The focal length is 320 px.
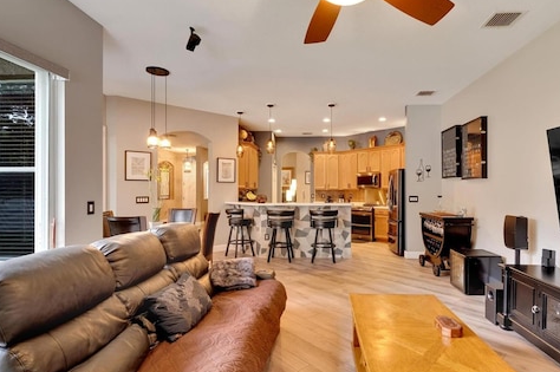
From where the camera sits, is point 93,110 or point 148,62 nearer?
point 93,110

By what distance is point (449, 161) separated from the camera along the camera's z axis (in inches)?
204

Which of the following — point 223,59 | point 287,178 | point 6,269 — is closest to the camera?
point 6,269

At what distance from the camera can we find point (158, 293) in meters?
2.14

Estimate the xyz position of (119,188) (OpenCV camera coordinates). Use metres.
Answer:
(-2.64, 0.03, 5.64)

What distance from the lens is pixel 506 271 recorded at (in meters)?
2.88

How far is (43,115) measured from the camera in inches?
106

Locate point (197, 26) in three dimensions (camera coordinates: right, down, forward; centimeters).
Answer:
(-76, -151, 308)

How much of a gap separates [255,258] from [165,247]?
374 centimetres

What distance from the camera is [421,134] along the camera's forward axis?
5691mm

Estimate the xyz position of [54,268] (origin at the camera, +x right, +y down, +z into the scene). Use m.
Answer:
(-0.99, 0.37, 1.54)

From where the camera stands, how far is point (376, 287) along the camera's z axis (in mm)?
4172

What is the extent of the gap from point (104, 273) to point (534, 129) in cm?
391

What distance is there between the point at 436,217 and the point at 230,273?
3.36 metres

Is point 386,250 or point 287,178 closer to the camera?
point 386,250

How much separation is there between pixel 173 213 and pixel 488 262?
437cm

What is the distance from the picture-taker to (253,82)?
466 cm

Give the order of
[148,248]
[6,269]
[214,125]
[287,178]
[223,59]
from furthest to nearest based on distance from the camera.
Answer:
[287,178] > [214,125] > [223,59] > [148,248] > [6,269]

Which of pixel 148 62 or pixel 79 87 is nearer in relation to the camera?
pixel 79 87

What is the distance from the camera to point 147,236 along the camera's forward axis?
2.38 meters

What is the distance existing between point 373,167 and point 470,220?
3763 millimetres

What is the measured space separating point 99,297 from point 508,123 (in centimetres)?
423

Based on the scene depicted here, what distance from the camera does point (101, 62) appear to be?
321 cm
